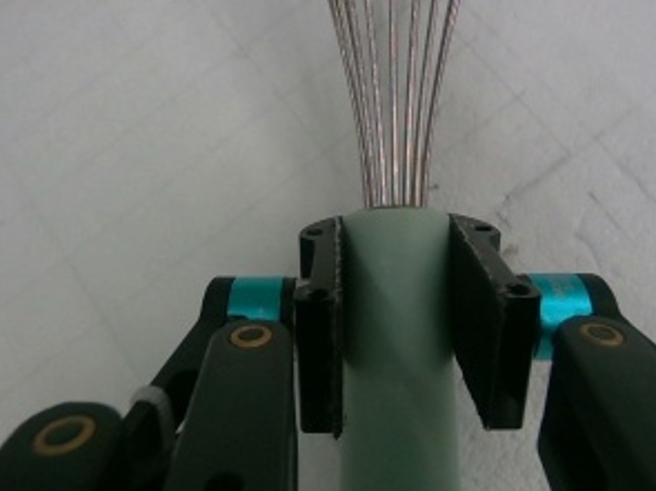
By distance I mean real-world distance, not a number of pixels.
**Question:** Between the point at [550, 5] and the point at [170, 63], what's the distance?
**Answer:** 10.3 cm

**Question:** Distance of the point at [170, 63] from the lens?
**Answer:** 13.4 cm

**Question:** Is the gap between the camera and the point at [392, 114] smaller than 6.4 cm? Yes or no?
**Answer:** No

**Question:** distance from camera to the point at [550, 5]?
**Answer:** 12.3 cm

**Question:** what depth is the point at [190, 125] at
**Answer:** 13.0 cm

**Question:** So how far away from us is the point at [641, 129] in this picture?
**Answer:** 11.5 cm

